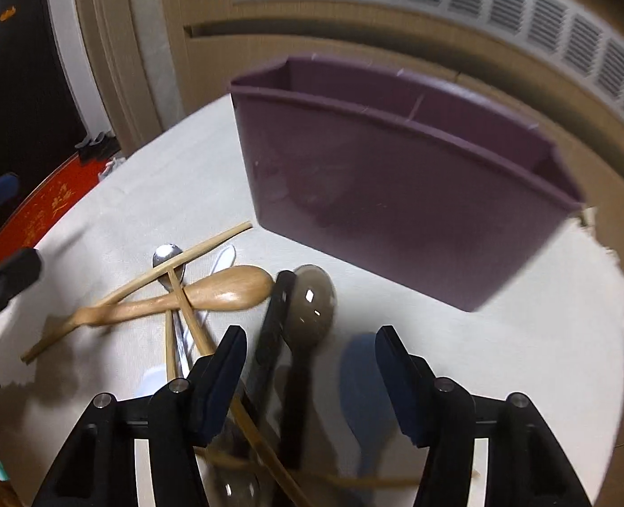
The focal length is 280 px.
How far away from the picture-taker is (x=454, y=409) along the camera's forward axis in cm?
6.2

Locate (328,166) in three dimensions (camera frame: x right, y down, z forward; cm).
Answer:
(0.8, -4.2, 12.7)

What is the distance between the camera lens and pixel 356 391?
0.133m

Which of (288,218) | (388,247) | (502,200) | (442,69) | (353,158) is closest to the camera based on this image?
(502,200)

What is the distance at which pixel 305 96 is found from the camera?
10.5cm

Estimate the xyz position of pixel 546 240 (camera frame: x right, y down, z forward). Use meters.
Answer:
(0.109, -0.007, 0.094)

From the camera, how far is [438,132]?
0.299 ft

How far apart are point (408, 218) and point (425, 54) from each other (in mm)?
208

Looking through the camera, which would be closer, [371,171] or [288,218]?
[371,171]

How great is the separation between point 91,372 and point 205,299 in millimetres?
101

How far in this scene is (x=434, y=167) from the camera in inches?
3.96

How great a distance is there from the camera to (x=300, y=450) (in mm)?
114

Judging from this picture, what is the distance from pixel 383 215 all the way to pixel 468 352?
100mm

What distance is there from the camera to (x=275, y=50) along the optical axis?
0.950 ft

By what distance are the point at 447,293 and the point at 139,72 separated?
22.17 inches

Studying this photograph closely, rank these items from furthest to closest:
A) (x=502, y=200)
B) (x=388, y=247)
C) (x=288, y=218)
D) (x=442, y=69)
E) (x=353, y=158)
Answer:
(x=442, y=69), (x=288, y=218), (x=388, y=247), (x=353, y=158), (x=502, y=200)

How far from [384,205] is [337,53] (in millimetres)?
239

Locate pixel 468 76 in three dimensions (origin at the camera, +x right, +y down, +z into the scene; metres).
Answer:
(0.152, -0.172, 0.195)

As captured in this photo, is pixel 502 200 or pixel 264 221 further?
pixel 264 221

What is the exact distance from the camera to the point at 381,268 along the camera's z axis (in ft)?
0.548

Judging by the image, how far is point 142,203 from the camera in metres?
0.214

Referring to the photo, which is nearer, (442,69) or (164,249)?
(164,249)

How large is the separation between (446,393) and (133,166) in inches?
13.07
